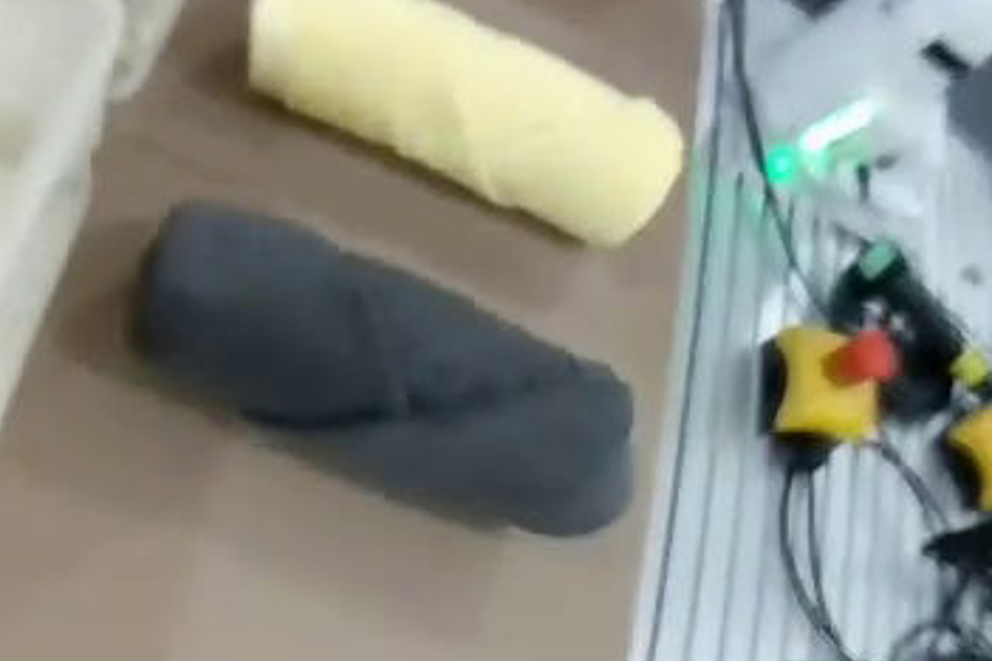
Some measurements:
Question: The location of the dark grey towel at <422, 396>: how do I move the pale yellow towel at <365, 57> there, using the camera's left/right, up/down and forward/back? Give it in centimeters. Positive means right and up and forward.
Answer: (2.9, -15.6, -4.1)

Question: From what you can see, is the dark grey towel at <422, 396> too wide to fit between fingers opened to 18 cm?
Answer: No

